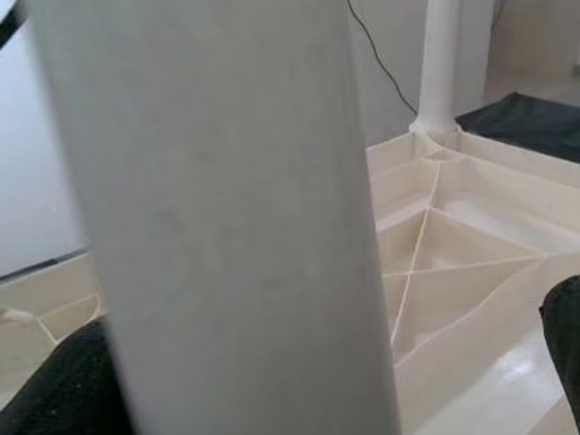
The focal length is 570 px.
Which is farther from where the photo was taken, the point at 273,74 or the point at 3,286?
the point at 3,286

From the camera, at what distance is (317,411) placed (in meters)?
0.063

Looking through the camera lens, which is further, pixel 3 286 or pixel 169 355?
pixel 3 286

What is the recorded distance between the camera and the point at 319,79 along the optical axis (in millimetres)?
63

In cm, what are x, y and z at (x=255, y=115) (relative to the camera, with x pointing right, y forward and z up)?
(-0.4, 5.9, 1.0)

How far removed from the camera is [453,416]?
268mm

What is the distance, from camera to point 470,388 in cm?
28.4

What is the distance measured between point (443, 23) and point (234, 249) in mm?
519

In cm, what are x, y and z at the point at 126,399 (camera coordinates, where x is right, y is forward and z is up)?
(-2.0, 7.0, -2.2)

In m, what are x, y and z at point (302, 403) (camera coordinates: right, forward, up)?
(0.001, 0.062, -0.021)

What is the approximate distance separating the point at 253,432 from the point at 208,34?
0.042 m

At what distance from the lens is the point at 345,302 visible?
0.064 m

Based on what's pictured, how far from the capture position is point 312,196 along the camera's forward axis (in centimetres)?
6.2

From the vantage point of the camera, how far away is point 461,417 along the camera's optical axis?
0.876ft

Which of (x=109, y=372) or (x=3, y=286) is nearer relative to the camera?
(x=109, y=372)

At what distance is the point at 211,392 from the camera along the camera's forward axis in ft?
0.204

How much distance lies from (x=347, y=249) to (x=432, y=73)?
520 millimetres

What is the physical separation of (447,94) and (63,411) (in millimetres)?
544

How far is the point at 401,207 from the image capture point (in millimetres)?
474

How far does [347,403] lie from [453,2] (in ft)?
1.716

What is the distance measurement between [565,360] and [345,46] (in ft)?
0.195
